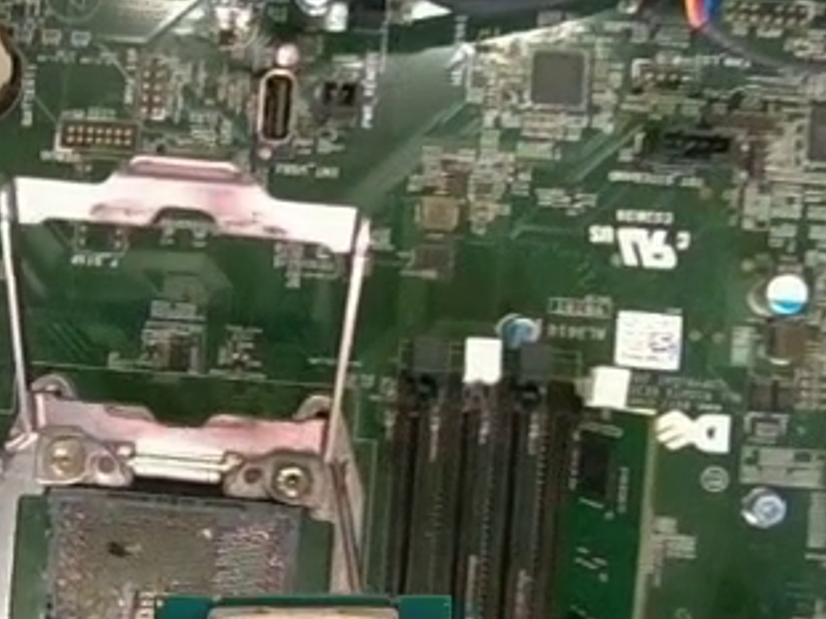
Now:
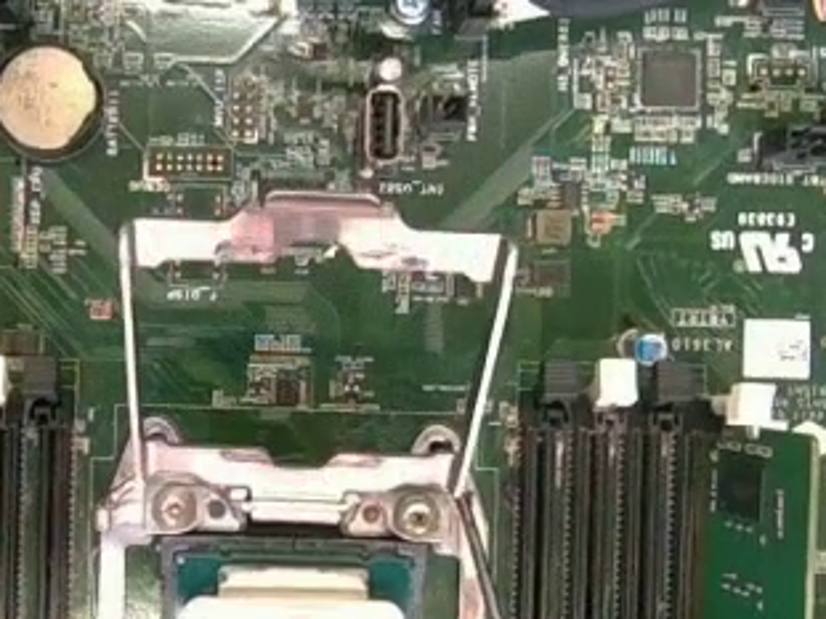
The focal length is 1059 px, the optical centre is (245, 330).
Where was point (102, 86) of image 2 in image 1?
[20, 59]
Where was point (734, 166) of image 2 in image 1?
[616, 164]
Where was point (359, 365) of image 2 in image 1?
[249, 335]
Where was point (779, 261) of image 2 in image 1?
[655, 257]
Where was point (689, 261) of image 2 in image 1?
[568, 253]
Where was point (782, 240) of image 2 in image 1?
[658, 237]
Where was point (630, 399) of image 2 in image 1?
[495, 377]
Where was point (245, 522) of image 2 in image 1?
[131, 477]
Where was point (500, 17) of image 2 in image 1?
[399, 12]
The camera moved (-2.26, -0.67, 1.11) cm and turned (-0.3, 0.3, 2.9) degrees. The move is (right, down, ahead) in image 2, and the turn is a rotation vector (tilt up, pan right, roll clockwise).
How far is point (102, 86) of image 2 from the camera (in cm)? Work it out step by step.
Same point in image 1: (20, 59)
Lens distortion: small
Without the rotation = (20, 59) rotated by (0.3, -0.3, -2.9) degrees = (0, 65)
Shift in x = 0 − 102 = -102 px
Pixels from centre = 0 − 245 = -245 px
Depth = (focal length × move right − pixels from centre × move ahead) / shift = (1059 × (-2.26) − (-245) × 1.11) / (-102) = (-2393.34 − (-271.95)) / (-102) = -2121.39 / (-102) = 20.8 cm
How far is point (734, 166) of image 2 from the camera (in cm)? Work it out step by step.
Same point in image 1: (616, 164)
Lens distortion: small
Without the rotation = (616, 164) rotated by (0.3, -0.3, -2.9) degrees = (601, 140)
Shift in x = 601 − 734 = -133 px
Pixels from centre = 601 − 245 = 356 px
Depth = (focal length × move right − pixels from centre × move ahead) / shift = (1059 × (-2.26) − 356 × 1.11) / (-133) = (-2393.34 − 395.16) / (-133) = -2788.5 / (-133) = 21.0 cm
